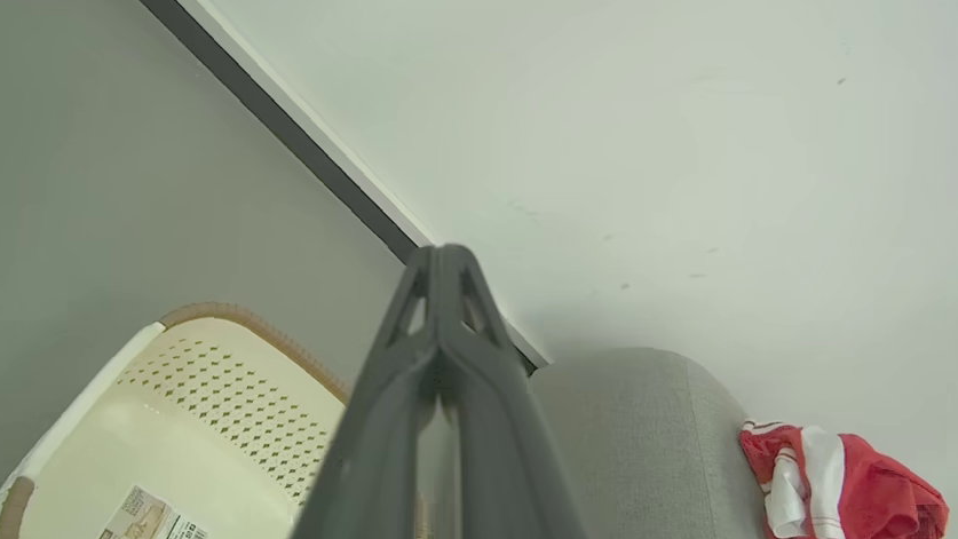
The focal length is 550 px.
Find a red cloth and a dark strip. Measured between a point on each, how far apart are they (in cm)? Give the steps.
Red cloth: at (853, 509), depth ≈ 51.9 cm
Dark strip: at (283, 132), depth ≈ 73.2 cm
Gap across the image ≈ 73.1 cm
Depth gap = 73.2 − 51.9 = 21.3 cm
Distance = √(gap across the image² + depth gap²) = √(73.1² + 21.3²) = 76.1 cm
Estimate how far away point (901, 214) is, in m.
0.666
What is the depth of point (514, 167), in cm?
71.6
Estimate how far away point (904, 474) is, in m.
0.531
